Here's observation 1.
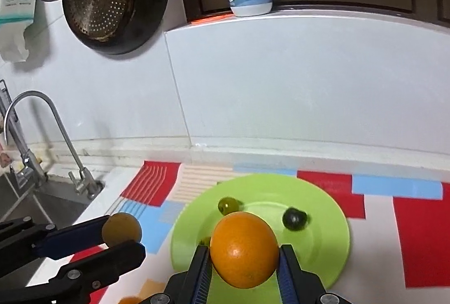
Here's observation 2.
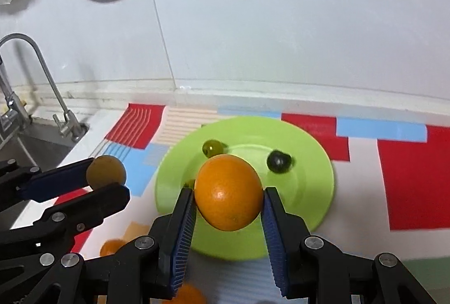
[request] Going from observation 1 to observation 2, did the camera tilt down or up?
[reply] down
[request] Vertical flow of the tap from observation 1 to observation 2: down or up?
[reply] up
